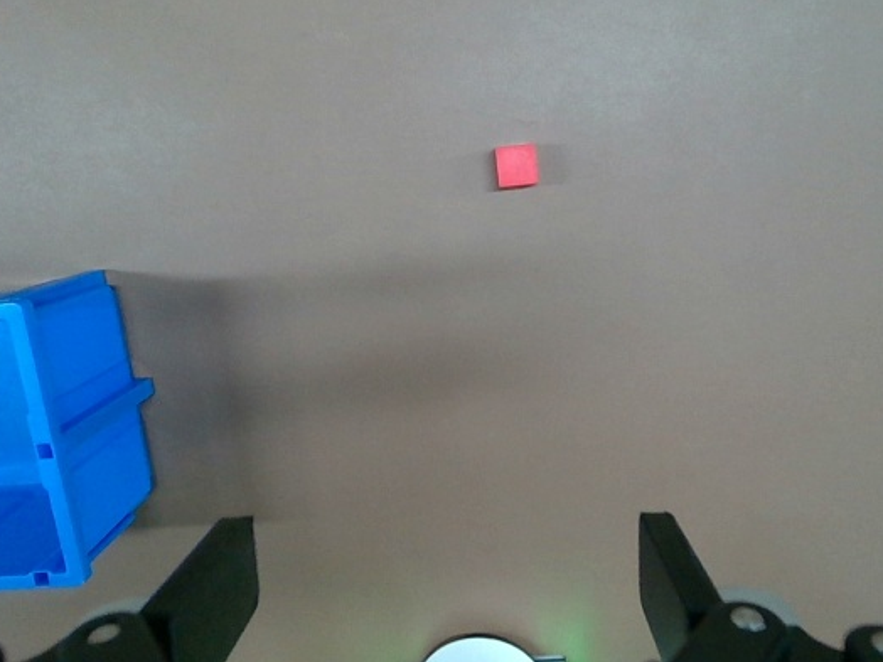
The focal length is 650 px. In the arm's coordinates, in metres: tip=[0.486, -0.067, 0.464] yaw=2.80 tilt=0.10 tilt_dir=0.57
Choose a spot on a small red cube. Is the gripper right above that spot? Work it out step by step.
Small red cube: at (518, 164)
Where the gripper would land: (505, 255)
Gap right in the image ≈ 0.012 m
Gap up in the image ≈ 0.085 m
Image right, in the arm's axes = (cos(yaw), sin(yaw)) = (cos(2.80), sin(2.80)) = (-0.942, 0.335)
Image up, in the arm's axes = (-sin(yaw), cos(yaw)) = (-0.335, -0.942)
Move = gap right × image right + gap up × image up = 0.012 × (-0.942, 0.335) + 0.085 × (-0.335, -0.942) = (-0.040, -0.076) m
Goal = tip + move = (0.486, -0.067) + (-0.040, -0.076) = (0.446, -0.143) m
Distance to move = √((-0.040)² + (-0.076)²) = 0.086 m
Lined up (within 0.02 m)? 0.086 ≥ 0.02, so no
